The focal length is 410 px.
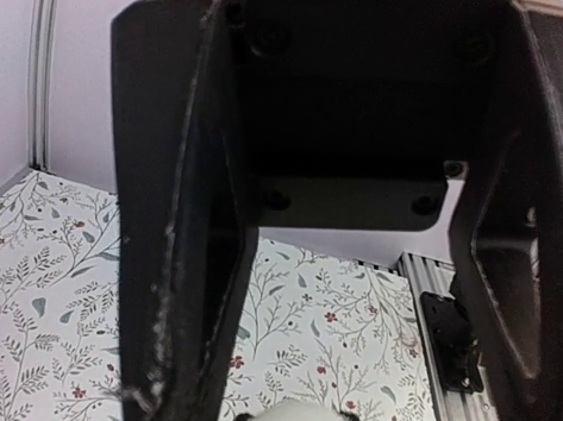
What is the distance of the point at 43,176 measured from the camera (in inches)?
25.20

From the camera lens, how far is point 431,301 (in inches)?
24.56

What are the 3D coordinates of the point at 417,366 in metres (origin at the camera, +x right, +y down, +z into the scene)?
(0.185, 0.213, 0.504)

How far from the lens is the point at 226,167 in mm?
74

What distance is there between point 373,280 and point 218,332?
2.012ft

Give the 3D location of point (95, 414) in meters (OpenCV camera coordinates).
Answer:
(-0.184, 0.198, 0.335)

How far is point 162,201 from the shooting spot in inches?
1.98

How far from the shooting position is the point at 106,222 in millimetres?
587

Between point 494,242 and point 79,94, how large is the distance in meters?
0.725

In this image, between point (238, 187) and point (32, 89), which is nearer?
point (238, 187)

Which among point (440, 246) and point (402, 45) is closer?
point (402, 45)

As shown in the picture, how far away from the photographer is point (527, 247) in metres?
0.084

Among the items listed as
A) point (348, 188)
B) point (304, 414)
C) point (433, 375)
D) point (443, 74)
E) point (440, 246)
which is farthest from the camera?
point (440, 246)

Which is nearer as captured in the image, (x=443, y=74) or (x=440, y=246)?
(x=443, y=74)

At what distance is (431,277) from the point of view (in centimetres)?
69.8

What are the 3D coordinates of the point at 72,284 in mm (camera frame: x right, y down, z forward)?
(-267, 93, 465)

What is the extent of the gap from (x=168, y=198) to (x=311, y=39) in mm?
43

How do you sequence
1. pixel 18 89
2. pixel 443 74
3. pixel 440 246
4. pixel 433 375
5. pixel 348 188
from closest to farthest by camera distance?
1. pixel 443 74
2. pixel 348 188
3. pixel 433 375
4. pixel 18 89
5. pixel 440 246

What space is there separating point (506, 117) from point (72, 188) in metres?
0.700

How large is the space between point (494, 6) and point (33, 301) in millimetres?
518

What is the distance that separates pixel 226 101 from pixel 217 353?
4.4cm

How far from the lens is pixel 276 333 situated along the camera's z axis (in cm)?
49.9

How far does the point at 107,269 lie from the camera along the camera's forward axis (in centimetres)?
50.8
